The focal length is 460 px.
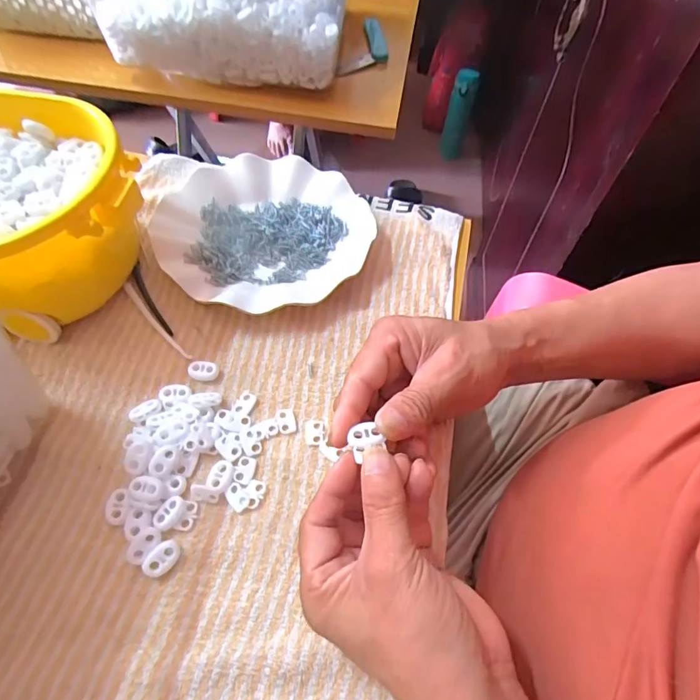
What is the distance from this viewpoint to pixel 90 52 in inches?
24.55

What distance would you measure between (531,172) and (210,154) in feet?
2.58

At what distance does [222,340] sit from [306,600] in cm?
20.8

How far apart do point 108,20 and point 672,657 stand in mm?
708

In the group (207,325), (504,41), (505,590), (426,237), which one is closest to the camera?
(505,590)

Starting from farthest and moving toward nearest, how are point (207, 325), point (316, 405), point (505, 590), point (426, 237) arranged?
point (426, 237)
point (207, 325)
point (316, 405)
point (505, 590)

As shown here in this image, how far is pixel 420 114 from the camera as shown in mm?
1496

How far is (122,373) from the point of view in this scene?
0.34 metres

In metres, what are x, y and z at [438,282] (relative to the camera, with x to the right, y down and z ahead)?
(0.080, -0.061, 0.422)

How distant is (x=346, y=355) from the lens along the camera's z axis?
1.205 feet

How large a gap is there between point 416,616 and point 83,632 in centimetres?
19.3

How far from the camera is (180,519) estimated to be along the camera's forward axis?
0.29 meters

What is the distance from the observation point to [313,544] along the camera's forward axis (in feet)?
0.78

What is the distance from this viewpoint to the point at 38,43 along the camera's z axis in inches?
24.28

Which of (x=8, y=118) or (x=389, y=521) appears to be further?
(x=8, y=118)

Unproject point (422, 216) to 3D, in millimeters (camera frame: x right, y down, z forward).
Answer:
(71, -131, 459)

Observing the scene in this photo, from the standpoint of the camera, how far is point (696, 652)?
181 mm

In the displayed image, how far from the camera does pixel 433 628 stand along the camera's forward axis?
0.19m

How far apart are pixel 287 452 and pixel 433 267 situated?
0.22 metres

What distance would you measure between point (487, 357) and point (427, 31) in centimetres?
141.4

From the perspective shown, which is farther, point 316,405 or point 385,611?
point 316,405

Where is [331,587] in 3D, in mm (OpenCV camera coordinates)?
(-9, 118, 225)

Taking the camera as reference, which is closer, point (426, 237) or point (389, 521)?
point (389, 521)
